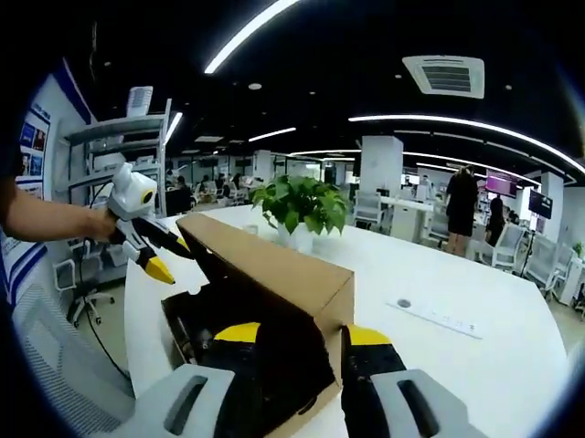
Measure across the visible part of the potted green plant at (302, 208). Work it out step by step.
Physical span ≈ 24.8 cm
Edges: (281, 176), (319, 234)
Span in pixels = √((319 - 281)² + (234 - 176)²) = 69 px
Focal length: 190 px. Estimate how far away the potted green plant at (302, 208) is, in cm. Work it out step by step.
Depth = focal length · physical span / span in pixels = 190 · 24.8 / 69 = 68.3 cm
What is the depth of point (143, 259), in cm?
20.3
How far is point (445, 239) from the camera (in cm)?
233.3
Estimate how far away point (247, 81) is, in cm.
228.3
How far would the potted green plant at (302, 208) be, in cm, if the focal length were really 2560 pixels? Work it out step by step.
Depth = focal length · physical span / span in pixels = 2560 · 24.8 / 69 = 920.1 cm
